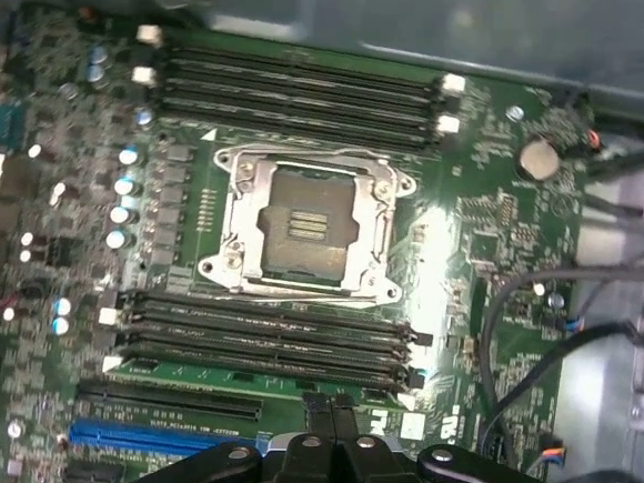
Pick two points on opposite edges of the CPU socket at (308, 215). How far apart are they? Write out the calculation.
Actual size ~ 7.7 cm
Edges: (302, 300), (313, 150)
Apparent size = sqrt((313 - 302)**2 + (300 - 150)**2) = 150 px
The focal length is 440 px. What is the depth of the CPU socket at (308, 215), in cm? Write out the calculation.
Distance from the camera = focal length * actual size / apparent size = 440 * 7.7 / 150 = 22.6 cm
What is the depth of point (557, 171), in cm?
23.1
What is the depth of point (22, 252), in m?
0.206
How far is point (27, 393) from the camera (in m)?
0.217
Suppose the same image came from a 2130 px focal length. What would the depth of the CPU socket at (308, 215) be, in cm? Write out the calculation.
Distance from the camera = focal length * actual size / apparent size = 2130 * 7.7 / 150 = 109.3 cm
